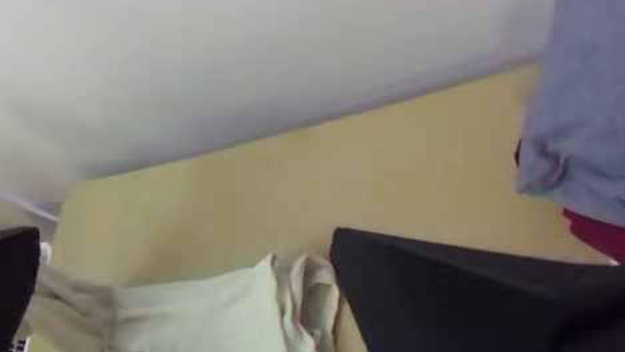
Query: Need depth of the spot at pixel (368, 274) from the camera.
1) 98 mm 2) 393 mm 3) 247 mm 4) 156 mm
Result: 1)
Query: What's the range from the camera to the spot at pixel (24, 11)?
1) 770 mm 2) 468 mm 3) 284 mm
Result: 2)
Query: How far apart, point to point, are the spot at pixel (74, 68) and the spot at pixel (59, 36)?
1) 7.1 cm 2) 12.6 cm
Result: 1)
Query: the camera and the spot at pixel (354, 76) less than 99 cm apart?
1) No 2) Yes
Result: 2)
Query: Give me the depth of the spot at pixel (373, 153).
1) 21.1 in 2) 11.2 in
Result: 1)
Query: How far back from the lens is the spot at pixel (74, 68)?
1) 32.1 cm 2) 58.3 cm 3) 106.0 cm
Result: 2)
